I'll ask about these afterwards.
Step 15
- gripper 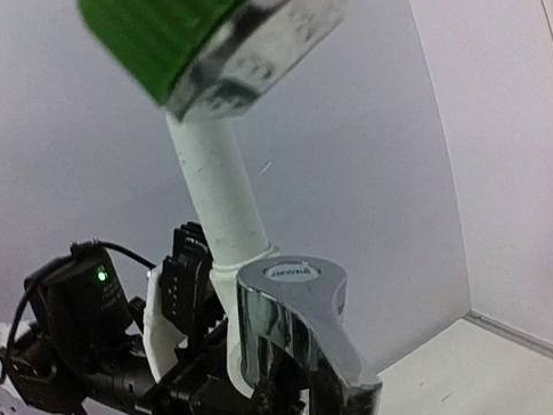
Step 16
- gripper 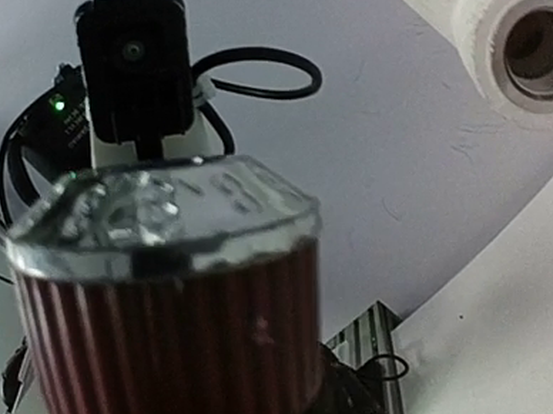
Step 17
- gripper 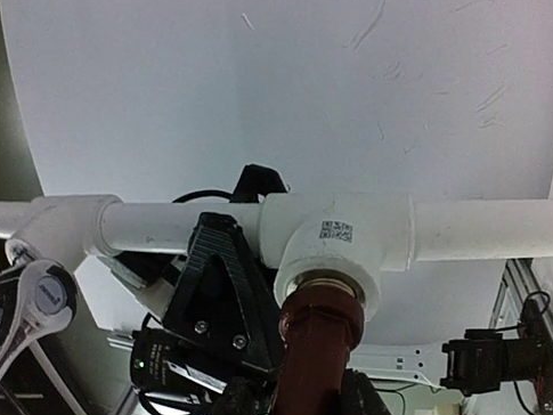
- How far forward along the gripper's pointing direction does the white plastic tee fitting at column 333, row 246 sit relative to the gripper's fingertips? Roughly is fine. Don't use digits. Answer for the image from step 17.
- five centimetres
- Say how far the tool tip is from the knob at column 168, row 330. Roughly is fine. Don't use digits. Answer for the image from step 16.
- five centimetres
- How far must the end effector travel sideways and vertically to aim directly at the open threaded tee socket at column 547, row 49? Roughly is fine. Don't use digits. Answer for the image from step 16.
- eight centimetres to the right and six centimetres up
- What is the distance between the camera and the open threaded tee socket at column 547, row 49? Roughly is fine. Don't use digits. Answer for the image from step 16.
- ten centimetres
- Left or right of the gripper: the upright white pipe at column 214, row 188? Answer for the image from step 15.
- left
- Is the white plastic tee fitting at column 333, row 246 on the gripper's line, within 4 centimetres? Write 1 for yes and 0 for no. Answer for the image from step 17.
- 1
